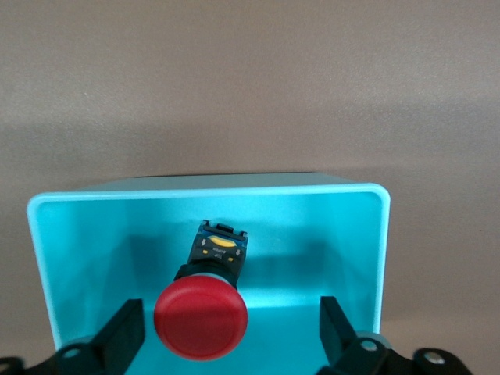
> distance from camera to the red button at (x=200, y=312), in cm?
Roughly 12.0 cm.
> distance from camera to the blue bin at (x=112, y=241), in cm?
Roughly 17.4 cm.
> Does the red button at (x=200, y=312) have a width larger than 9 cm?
No.
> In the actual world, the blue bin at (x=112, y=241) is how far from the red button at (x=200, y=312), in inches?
Roughly 3.3 in.
